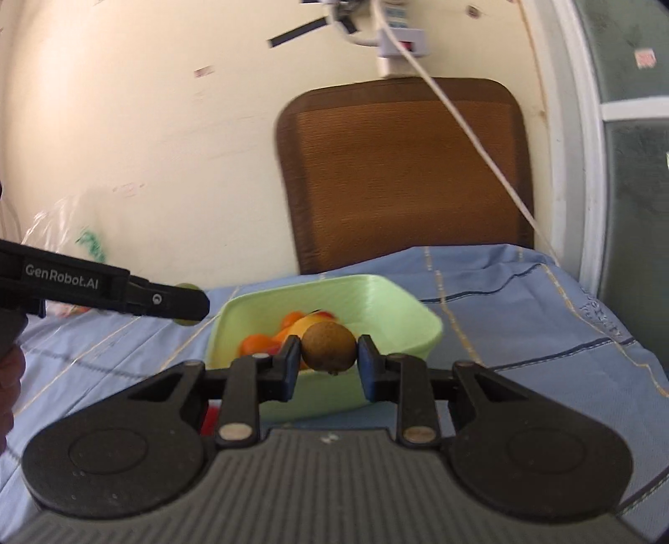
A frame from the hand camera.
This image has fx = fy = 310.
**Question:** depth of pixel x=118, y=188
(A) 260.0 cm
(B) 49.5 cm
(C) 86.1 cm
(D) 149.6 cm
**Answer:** B

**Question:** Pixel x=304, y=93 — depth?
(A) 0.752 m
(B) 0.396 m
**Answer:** B

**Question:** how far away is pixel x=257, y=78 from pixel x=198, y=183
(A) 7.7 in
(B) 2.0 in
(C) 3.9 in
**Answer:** A

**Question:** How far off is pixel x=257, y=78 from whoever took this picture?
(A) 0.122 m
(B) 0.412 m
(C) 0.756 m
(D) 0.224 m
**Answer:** B

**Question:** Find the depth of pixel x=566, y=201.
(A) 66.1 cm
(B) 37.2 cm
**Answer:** B

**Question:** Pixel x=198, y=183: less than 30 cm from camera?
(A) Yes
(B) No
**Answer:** B

